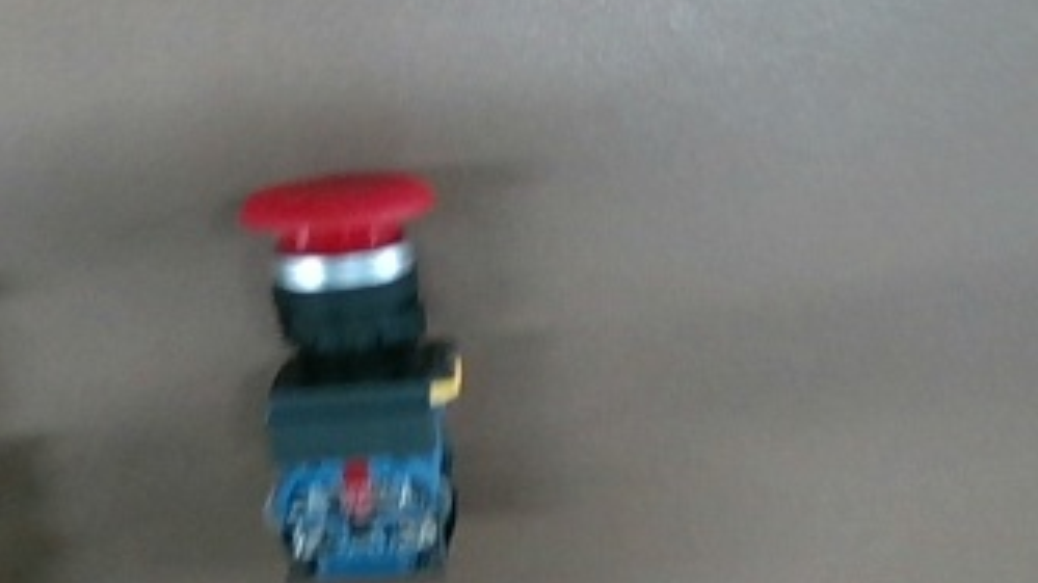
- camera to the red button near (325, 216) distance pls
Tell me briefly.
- Maybe 24.1 cm.
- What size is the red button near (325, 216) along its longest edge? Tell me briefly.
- Approximately 3.7 cm.
